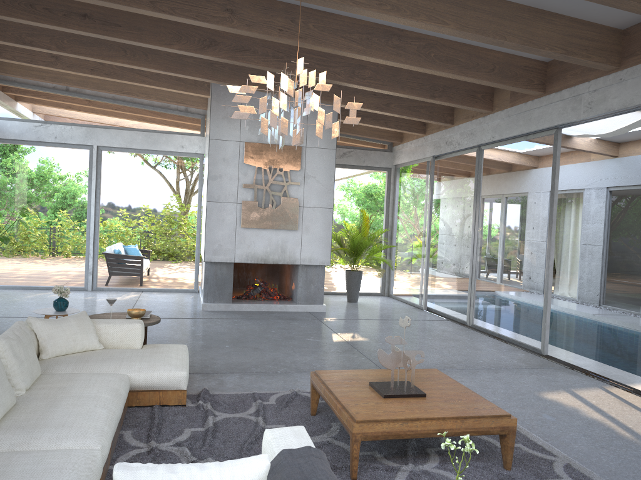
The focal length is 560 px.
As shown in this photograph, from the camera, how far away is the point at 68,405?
327 centimetres

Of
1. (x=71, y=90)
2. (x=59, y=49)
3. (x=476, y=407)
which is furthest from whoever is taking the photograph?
(x=71, y=90)

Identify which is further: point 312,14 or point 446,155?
point 446,155

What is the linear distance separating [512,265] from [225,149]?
181 inches

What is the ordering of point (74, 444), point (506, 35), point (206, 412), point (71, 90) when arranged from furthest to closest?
1. point (71, 90)
2. point (506, 35)
3. point (206, 412)
4. point (74, 444)

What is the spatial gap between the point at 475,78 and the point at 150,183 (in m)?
6.50

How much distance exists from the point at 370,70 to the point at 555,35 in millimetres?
2585

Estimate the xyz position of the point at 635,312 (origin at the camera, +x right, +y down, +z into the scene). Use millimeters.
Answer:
(6028, 1385, 10638)

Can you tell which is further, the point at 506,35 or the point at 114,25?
the point at 114,25

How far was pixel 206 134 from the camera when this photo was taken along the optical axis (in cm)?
984

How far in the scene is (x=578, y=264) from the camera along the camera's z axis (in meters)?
12.3

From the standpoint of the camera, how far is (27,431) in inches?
113

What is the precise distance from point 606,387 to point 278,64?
5.20 metres

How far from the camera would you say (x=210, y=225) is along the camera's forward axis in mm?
8663

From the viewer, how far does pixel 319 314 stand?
8.86 metres

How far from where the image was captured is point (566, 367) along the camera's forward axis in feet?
20.3

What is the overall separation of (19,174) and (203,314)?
4.60m

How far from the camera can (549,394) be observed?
16.7 feet

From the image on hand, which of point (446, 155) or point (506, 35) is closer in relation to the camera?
point (506, 35)

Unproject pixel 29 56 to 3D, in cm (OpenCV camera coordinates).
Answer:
(-441, -278, 840)

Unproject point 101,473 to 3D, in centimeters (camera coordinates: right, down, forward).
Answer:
(-106, 113, 267)

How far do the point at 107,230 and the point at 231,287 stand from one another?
306cm

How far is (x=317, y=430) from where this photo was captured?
390cm
